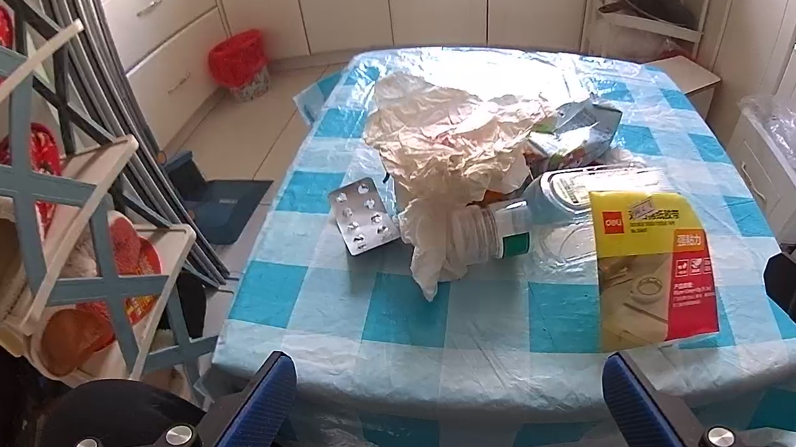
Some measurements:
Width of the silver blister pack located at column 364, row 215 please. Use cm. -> 4.4 cm.
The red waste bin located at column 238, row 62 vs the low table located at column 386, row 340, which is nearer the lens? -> The low table.
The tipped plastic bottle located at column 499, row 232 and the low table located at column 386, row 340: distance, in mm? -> 104 mm.
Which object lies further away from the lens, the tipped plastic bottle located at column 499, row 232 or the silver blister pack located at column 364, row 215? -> The silver blister pack.
